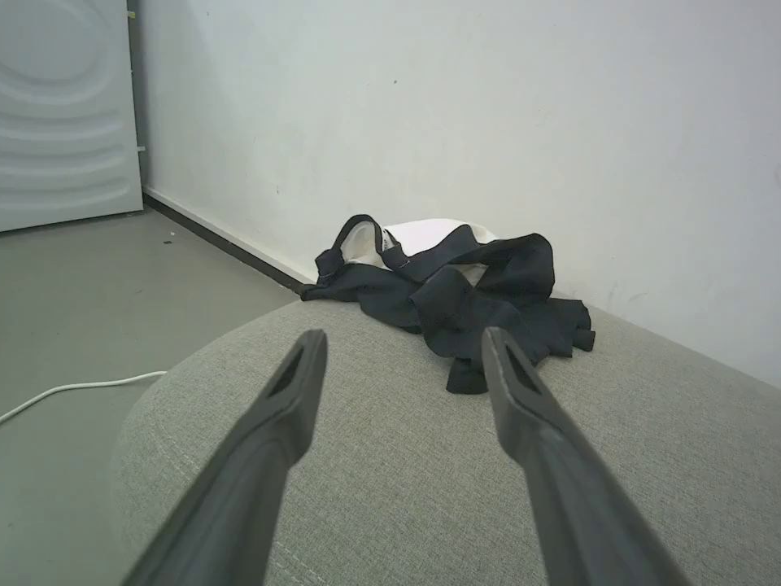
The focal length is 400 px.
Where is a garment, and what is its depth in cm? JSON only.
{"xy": [455, 294], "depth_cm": 36.0}
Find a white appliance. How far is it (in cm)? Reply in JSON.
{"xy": [31, 114], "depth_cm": 101.9}
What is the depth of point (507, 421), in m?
0.081
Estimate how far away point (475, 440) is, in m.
0.291
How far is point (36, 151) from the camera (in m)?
1.064
